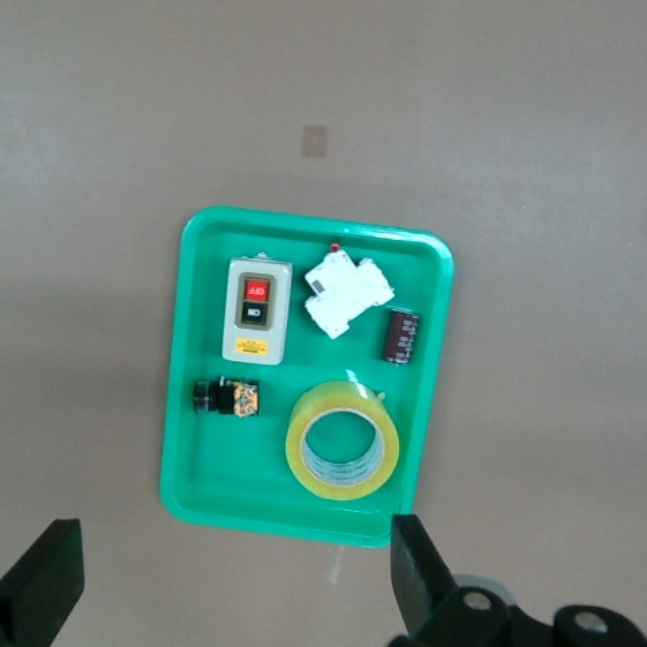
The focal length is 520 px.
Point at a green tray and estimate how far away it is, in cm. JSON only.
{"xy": [214, 472], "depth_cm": 57.7}
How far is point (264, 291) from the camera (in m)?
0.493
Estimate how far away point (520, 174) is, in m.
0.503
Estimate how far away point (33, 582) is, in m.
0.119
